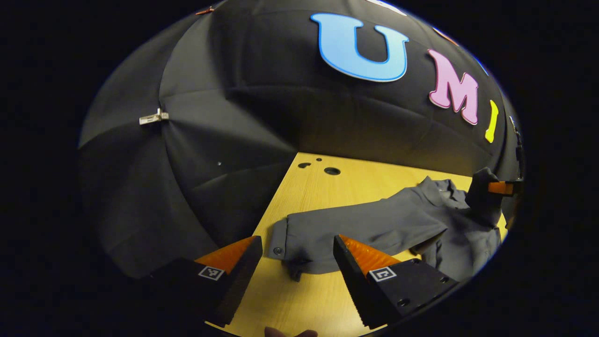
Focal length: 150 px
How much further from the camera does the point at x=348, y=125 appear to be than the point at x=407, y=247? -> Approximately 283 millimetres
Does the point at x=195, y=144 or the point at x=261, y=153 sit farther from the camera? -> The point at x=261, y=153
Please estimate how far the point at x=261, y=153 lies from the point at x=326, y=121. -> Approximately 267 millimetres
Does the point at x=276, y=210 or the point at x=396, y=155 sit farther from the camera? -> The point at x=396, y=155
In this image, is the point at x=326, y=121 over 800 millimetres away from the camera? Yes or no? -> No
